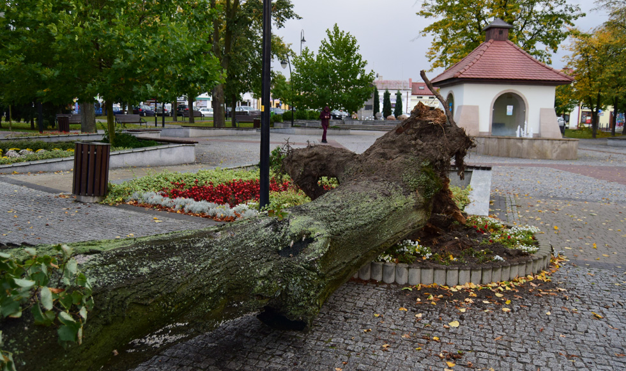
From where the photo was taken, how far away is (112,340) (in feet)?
7.92

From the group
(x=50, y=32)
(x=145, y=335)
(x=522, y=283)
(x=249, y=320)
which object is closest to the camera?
(x=145, y=335)

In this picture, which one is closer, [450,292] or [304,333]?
[304,333]

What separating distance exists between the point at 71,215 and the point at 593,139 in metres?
36.1

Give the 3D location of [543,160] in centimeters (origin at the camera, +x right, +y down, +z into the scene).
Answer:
(878, -96, 1850)

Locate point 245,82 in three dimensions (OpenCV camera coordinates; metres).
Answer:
(-4.23, -6.48, 30.48)

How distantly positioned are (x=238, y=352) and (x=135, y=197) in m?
5.38

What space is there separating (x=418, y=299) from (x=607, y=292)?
6.31ft

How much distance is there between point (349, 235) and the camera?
3910 mm

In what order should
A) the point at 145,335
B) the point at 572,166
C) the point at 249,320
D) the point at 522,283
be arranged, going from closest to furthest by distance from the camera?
the point at 145,335, the point at 249,320, the point at 522,283, the point at 572,166

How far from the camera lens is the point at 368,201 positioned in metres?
4.48

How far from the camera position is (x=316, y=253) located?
11.2 feet

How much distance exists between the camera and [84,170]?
7781mm

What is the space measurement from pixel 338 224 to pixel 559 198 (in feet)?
25.0

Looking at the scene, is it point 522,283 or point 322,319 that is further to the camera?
point 522,283

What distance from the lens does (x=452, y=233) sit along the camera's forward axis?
5715mm

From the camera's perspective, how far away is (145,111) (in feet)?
170

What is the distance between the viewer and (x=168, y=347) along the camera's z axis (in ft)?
9.11

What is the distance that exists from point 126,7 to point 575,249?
12.0m

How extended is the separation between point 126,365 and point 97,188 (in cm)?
589

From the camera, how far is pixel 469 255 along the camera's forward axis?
5113mm

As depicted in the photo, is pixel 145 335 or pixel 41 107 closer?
pixel 145 335

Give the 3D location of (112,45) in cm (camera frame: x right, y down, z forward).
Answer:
(-470, -328, 1140)
